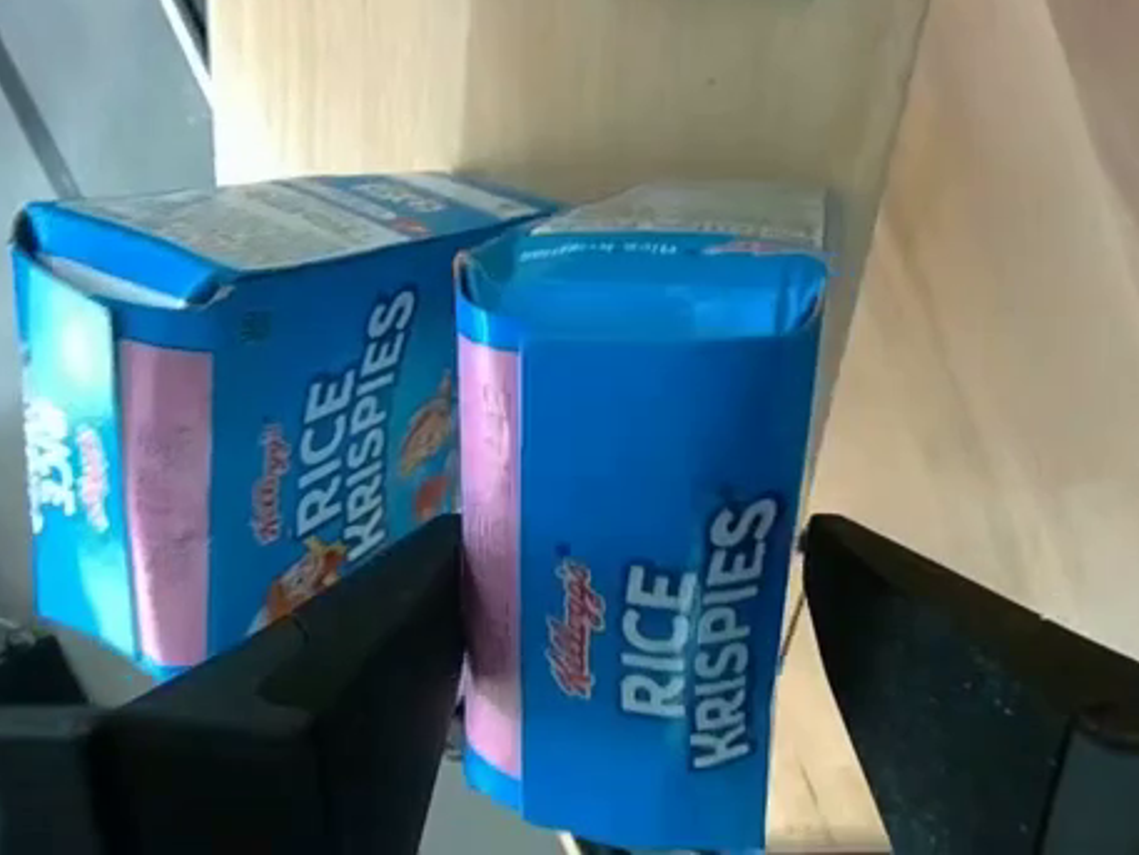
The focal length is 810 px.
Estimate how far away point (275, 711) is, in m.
0.056
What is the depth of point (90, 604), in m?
0.126
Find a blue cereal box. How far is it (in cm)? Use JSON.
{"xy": [644, 547], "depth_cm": 8.3}
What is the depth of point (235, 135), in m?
0.246
